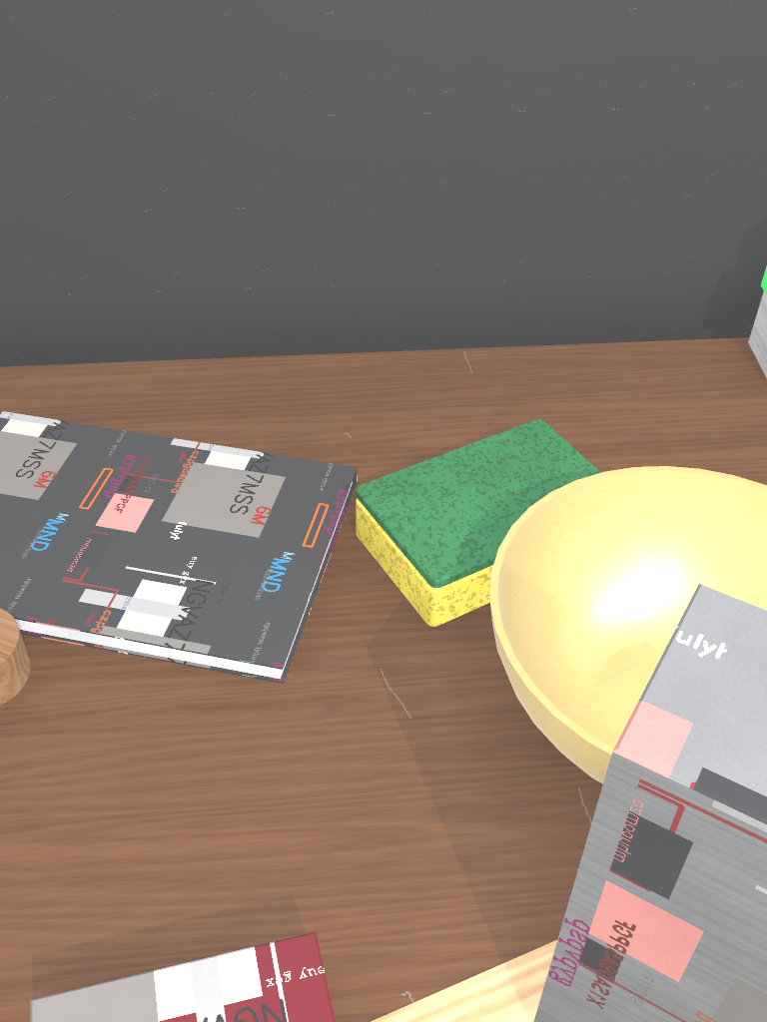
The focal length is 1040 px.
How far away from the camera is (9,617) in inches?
17.41

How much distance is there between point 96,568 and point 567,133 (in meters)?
0.343

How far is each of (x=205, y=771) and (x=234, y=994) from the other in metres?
0.106

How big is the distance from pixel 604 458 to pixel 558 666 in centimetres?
15.6

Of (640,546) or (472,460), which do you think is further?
(472,460)

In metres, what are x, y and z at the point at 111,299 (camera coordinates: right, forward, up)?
(-0.161, 0.616, 0.125)

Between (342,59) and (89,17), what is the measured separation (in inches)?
4.93

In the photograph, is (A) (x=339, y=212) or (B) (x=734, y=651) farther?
(A) (x=339, y=212)

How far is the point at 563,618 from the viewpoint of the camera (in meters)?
0.456

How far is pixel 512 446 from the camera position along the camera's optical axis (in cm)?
51.5

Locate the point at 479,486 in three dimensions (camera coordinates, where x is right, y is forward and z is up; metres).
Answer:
(0.046, 0.493, 0.012)

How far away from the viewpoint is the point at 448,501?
485mm

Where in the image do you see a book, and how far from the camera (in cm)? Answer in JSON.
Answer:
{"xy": [164, 543], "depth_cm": 49.2}

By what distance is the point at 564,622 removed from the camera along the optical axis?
17.94 inches

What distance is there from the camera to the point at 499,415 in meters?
0.586

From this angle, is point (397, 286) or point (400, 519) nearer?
point (400, 519)

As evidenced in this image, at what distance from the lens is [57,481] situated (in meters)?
0.523

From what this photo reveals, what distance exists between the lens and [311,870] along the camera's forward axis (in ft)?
1.262
